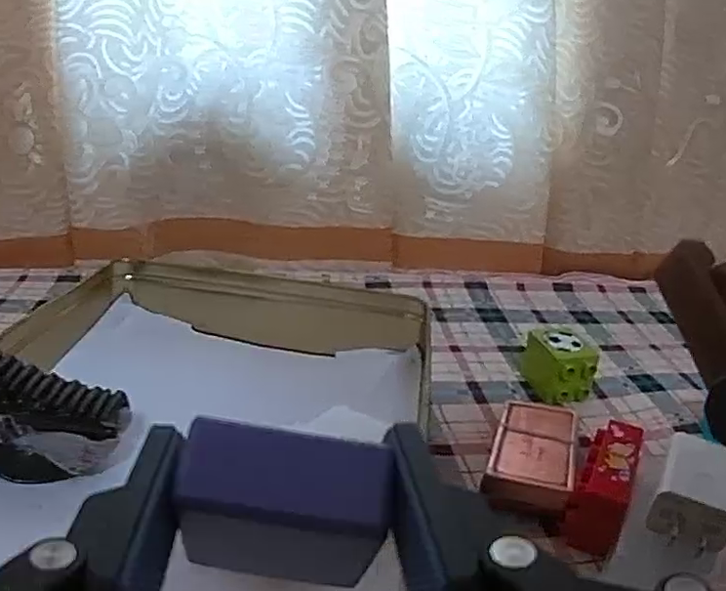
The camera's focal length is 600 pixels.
### Is the purple box seen at (282, 483) or is the green cube seen at (563, 365) the farther one from the camera?
The green cube.

### What's farther from the viewpoint: the point at (547, 585) or the red block seen at (605, 487)?
The red block seen at (605, 487).

### From the camera's point of view, is the point at (632, 401) or the white charger seen at (695, 497) farther away?
The point at (632, 401).

### Estimate, in the real 3D scene, the distance from the copper-coloured case seen at (532, 468) to the purple box seen at (282, 483).
Approximately 7.3 inches.

### Check if the point at (253, 443) is closer to camera than the copper-coloured case seen at (532, 468). Return a boolean.
True

### What's the straight distance from the green cube seen at (563, 365) over to the white charger seen at (695, 497)?
Approximately 5.7 inches.

### does the camera sit more than 5 inches from the black hair clip seen at (51, 404)
Return a boolean.
True

